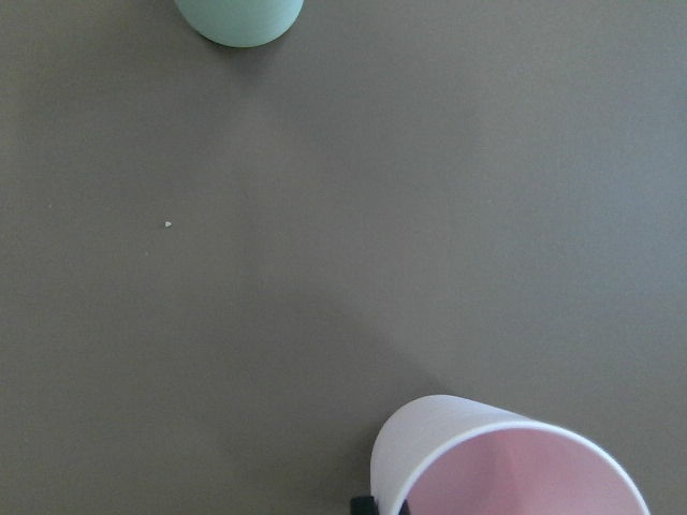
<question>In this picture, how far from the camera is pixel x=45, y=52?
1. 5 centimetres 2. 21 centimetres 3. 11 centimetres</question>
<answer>2</answer>
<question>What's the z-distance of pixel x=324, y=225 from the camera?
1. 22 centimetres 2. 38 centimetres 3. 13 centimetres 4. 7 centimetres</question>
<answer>1</answer>
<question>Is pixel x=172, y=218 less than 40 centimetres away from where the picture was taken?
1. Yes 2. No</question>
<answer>1</answer>
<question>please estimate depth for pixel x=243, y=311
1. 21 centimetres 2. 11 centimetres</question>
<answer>1</answer>
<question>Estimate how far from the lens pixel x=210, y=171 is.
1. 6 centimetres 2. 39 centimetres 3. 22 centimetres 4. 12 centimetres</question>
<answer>3</answer>
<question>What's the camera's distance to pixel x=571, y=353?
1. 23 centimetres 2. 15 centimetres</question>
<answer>1</answer>
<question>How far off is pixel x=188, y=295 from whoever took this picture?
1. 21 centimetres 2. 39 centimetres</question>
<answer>1</answer>
